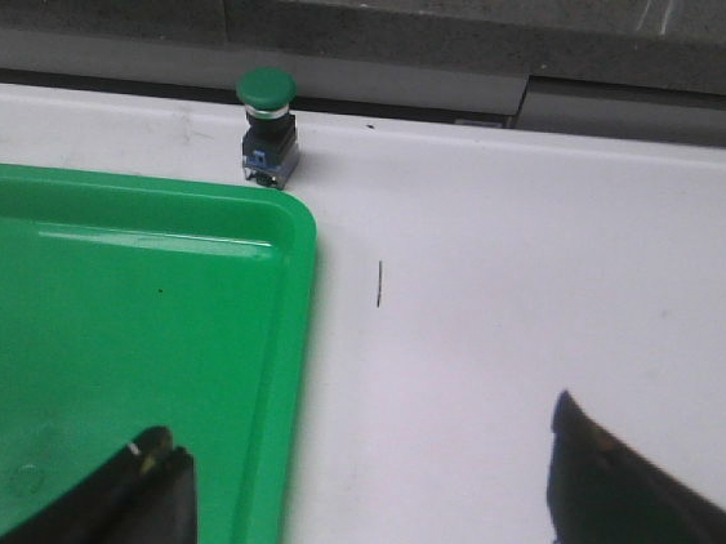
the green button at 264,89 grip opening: 4 centimetres
